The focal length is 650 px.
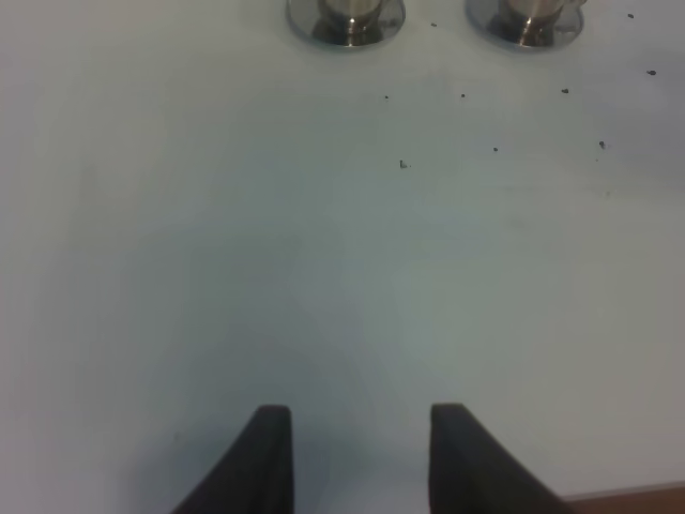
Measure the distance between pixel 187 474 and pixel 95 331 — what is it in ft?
0.335

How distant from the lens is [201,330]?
383 millimetres

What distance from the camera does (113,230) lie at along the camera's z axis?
0.417 m

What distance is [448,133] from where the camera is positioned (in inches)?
18.63

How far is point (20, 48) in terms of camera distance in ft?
1.645

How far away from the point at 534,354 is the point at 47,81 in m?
0.391

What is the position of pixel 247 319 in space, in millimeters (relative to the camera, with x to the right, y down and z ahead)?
(-56, 39, 388)

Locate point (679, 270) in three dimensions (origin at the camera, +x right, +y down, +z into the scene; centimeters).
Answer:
(21.5, 1.1, 41.9)

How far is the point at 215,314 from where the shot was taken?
0.389 m

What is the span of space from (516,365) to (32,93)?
0.385 metres

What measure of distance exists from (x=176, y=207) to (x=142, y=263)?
0.151ft

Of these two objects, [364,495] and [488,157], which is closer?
[364,495]

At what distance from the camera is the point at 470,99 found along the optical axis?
49.2 cm

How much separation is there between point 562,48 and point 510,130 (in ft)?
0.338

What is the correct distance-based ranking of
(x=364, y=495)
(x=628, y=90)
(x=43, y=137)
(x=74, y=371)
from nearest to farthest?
(x=364, y=495) → (x=74, y=371) → (x=43, y=137) → (x=628, y=90)

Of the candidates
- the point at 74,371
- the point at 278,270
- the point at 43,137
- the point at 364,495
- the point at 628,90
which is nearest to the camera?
the point at 364,495

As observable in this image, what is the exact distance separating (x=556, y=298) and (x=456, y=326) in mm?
67

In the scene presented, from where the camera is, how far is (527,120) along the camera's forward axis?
1.583ft

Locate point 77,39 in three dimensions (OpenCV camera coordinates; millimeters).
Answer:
(-204, -166, 508)

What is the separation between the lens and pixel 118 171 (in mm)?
442

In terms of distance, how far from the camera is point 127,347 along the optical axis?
376 millimetres

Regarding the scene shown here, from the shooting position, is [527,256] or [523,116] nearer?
[527,256]

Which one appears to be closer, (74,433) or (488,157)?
(74,433)
